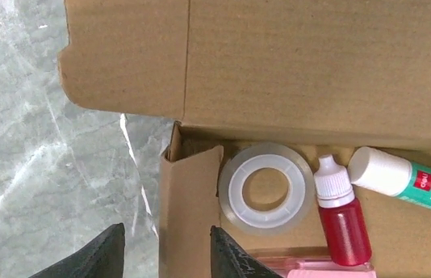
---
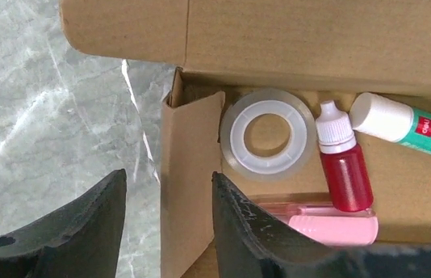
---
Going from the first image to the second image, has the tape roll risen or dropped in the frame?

risen

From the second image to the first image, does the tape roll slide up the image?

no

